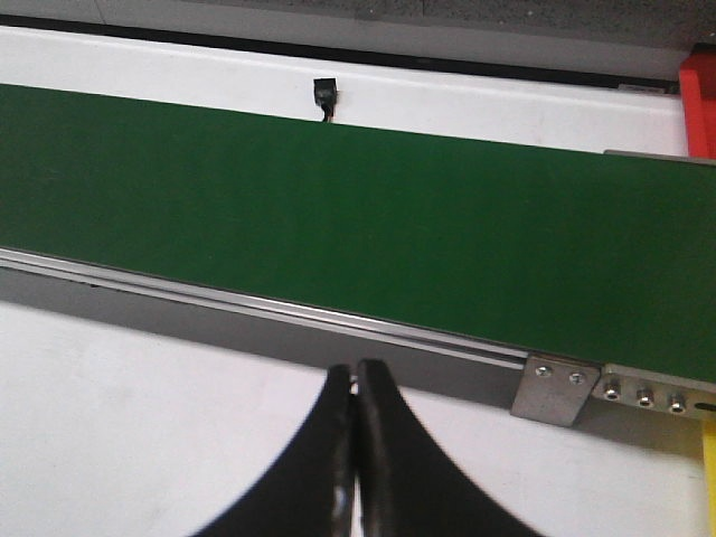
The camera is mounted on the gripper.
At what distance from the camera does the point at (402, 191) appear? Answer in a sentence. The point at (402, 191) sits about 33.7 cm away.
Which is more close to camera, the point at (416, 388) or the point at (614, 132)? Tell me briefly. The point at (416, 388), by the look of it.
The point at (304, 128) and the point at (642, 203): which one is nearer to the camera? Answer in a sentence. The closer one is the point at (642, 203).
How far is the point at (416, 388) to the point at (402, 191)? Answer in a sentence. They're about 12.0 cm apart.
